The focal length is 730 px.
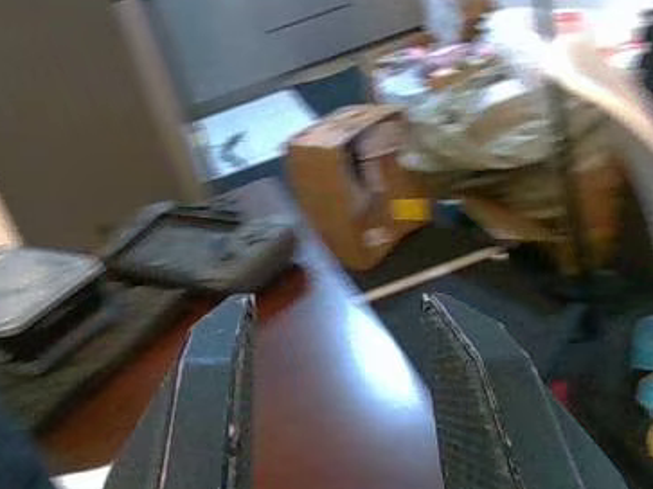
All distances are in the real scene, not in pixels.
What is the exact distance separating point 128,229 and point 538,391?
64.7 cm

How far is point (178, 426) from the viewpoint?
0.252 feet

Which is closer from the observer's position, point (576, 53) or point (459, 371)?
point (459, 371)

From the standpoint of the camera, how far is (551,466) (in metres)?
0.074

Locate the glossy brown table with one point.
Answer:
(331, 462)

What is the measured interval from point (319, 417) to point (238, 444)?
368 millimetres

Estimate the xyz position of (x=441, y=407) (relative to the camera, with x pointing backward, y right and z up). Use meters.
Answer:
(-0.100, 0.015, -0.022)

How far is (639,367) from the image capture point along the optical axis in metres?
0.546

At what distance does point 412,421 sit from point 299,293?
178 millimetres

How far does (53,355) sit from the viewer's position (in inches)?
21.50

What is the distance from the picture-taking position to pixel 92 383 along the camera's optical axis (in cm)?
53.1

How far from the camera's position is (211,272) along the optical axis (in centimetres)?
57.5

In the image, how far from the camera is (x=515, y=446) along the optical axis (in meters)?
0.076

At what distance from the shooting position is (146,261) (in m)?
0.635

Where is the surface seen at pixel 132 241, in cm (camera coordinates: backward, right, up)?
(-67.4, -18.3, 0.1)

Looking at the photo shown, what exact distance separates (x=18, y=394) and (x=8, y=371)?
0.109 ft
